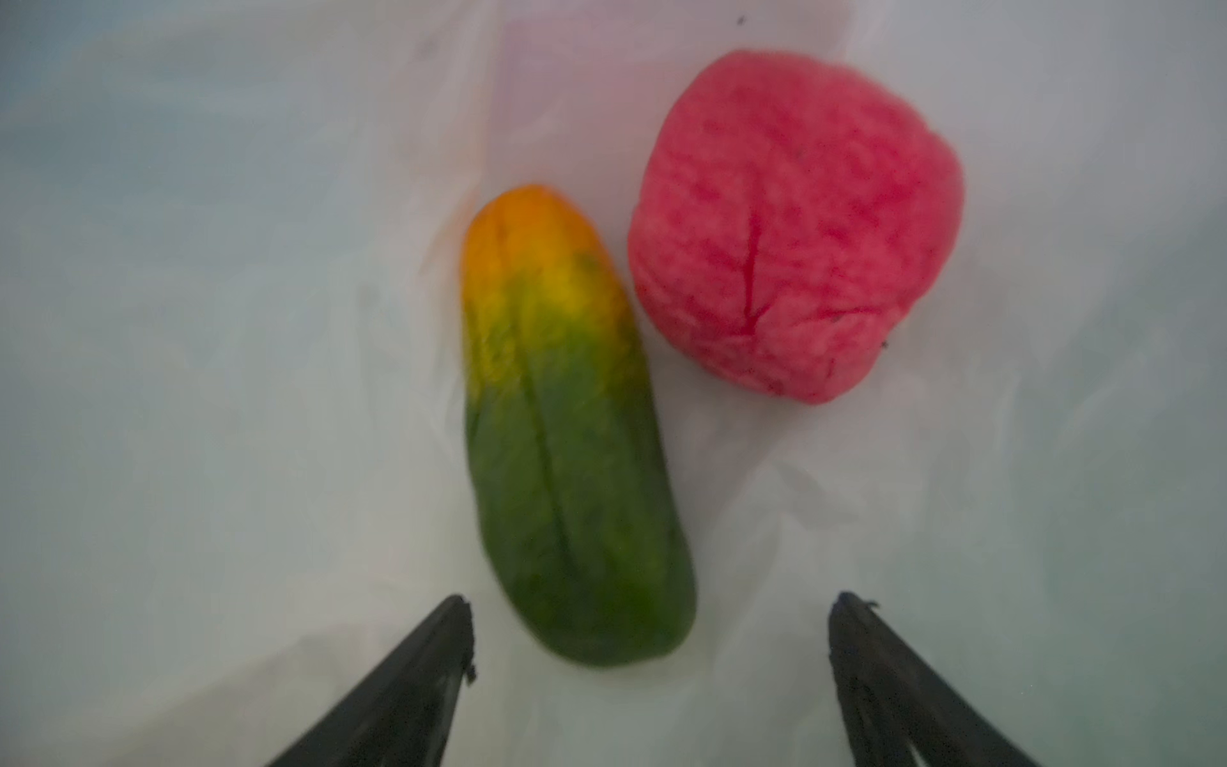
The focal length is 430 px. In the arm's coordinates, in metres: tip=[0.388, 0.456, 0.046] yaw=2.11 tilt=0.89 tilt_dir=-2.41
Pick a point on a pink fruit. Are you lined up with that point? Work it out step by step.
Pink fruit: at (794, 225)
Spot straight below the gripper: (658, 608)
Error right in the picture: about 0.038 m
Error up in the picture: about 0.068 m
Picture right, in the arm's axes = (cos(yaw), sin(yaw)) = (cos(2.11), sin(2.11)) = (-0.513, 0.858)
Picture up, in the arm's axes = (-sin(yaw), cos(yaw)) = (-0.858, -0.513)
Move = error right * picture right + error up * picture up = 0.038 * (-0.513, 0.858) + 0.068 * (-0.858, -0.513) = (-0.078, -0.002) m
Target = tip + move = (0.388, 0.456) + (-0.078, -0.002) = (0.310, 0.454) m
Distance to move = sqrt((-0.078)^2 + (-0.002)^2) = 0.078 m
Lined up (within 0.02 m)? 0.078 >= 0.02, so no
